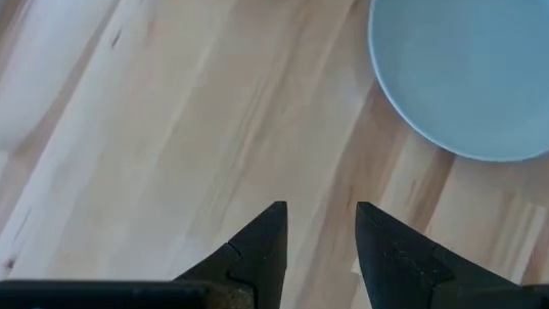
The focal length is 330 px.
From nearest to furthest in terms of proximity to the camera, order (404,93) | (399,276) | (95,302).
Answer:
1. (95,302)
2. (399,276)
3. (404,93)

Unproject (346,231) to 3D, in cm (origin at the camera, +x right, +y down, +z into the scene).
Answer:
(5.8, 6.3, 26.4)

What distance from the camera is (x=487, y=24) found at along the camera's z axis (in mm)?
272

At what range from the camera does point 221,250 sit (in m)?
0.071

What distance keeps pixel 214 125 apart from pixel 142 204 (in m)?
0.086

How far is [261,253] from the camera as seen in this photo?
0.227 ft

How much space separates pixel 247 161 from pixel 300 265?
94mm

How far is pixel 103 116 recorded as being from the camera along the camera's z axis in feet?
0.919

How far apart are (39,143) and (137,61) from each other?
10.3 centimetres

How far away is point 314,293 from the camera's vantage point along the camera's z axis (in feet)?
0.858

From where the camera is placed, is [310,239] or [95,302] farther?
[310,239]

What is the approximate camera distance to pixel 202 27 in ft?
0.931

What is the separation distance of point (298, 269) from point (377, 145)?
12.0 cm

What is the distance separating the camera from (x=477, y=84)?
26.7 centimetres

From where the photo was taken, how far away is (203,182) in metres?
0.272

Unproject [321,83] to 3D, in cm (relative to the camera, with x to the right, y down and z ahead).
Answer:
(4.0, -5.9, 27.6)

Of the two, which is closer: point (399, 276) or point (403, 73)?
point (399, 276)

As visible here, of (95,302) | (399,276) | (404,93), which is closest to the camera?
(95,302)

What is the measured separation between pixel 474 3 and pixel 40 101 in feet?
1.229

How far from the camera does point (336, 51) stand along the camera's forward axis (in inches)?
10.93

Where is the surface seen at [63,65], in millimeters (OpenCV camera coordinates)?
(-174, -73, 285)

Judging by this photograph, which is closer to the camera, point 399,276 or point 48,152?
point 399,276

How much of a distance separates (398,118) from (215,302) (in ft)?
0.863
